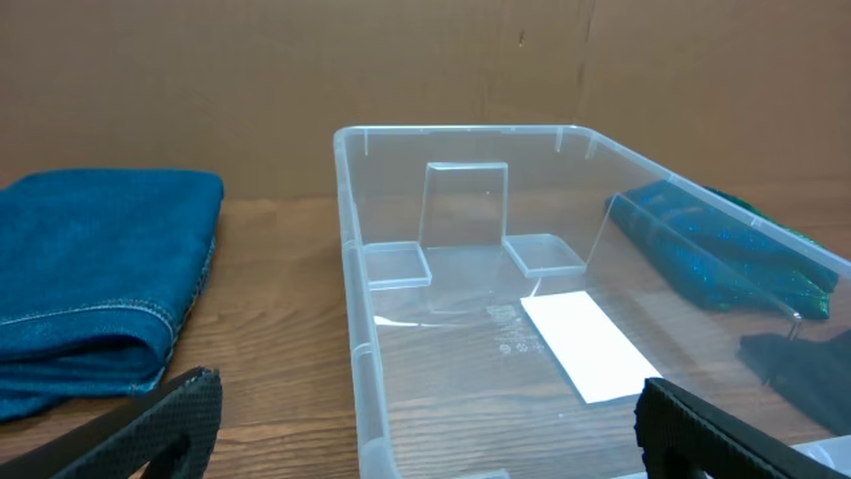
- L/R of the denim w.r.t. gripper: left
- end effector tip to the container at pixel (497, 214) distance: 404 mm
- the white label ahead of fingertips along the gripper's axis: 191 mm
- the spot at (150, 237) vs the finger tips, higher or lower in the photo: higher
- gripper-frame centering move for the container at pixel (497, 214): 78 mm right; 116 mm down
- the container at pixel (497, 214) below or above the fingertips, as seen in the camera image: above
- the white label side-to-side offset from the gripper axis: 142 mm right
